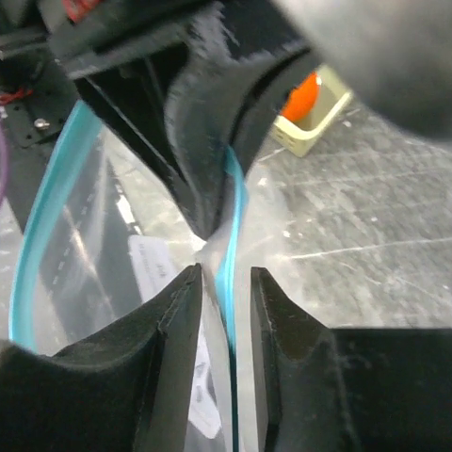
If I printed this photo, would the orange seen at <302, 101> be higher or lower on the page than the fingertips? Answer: higher
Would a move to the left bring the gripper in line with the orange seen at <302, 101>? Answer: no
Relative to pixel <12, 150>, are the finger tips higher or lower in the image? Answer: lower
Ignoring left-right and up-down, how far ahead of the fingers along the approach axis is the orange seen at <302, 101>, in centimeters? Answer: approximately 26.9 centimeters
